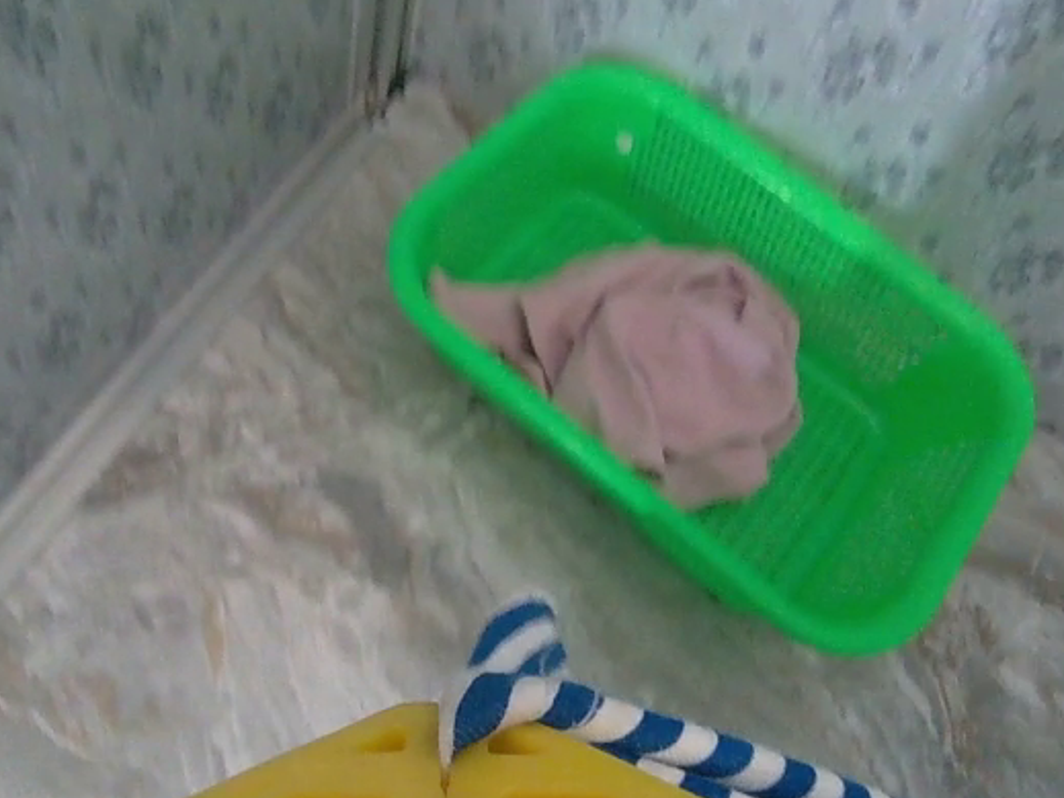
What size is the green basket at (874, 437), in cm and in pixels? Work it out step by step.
Physical span ~ 37.5 cm
Edge pixels: (465, 152), (968, 547)
Apparent span = sqrt((968 - 465)**2 + (547 - 152)**2) = 640 px
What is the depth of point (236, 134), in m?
0.540
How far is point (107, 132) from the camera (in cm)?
41.8
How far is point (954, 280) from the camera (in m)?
0.567
